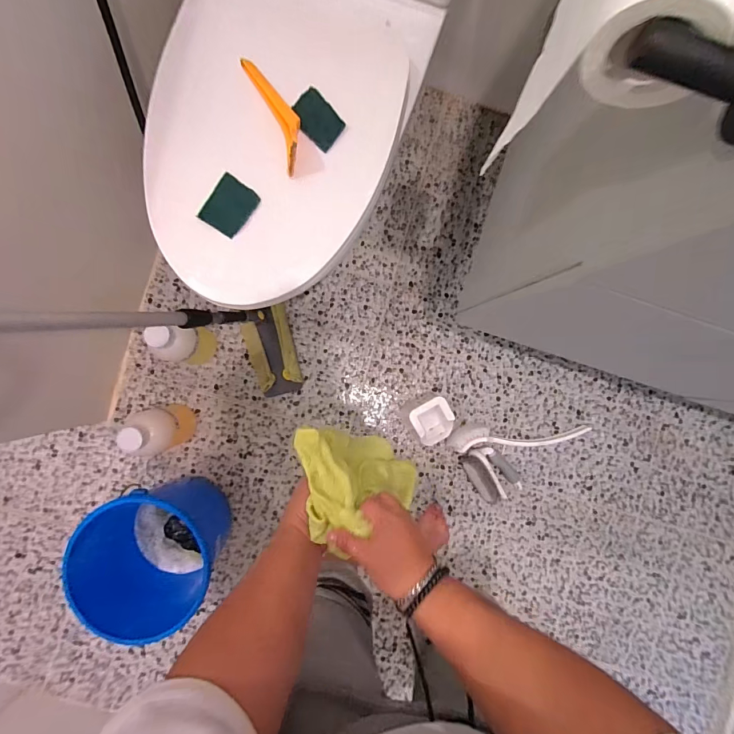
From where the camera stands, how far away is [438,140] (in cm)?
101.5

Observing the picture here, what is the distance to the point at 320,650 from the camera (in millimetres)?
541

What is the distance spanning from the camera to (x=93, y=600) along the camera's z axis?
0.719m

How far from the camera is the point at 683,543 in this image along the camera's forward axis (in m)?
1.014

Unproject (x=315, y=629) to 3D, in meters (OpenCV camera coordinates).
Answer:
(-0.074, 0.380, 0.564)

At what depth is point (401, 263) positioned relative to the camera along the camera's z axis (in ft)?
3.301

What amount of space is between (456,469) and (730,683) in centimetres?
89.0

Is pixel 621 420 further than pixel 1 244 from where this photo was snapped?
Yes

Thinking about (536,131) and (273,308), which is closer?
(536,131)

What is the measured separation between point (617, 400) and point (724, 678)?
755mm

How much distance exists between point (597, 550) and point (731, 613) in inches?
14.77

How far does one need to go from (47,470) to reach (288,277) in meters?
0.848

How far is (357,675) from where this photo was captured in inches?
20.58

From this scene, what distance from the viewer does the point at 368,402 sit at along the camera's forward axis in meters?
0.987

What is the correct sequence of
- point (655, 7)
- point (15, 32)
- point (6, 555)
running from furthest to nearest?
point (6, 555), point (15, 32), point (655, 7)

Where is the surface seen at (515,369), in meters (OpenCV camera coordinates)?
(0.389, 0.005, 1.017)

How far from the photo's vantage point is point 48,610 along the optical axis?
37.21 inches

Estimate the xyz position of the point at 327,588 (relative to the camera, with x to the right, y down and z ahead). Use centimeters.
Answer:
(-6.4, 35.7, 62.7)

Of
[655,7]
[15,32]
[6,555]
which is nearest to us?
[655,7]

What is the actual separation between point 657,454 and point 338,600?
0.920m

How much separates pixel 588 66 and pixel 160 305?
37.48 inches

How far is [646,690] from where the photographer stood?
99.9 centimetres

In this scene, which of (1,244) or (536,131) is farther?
(1,244)
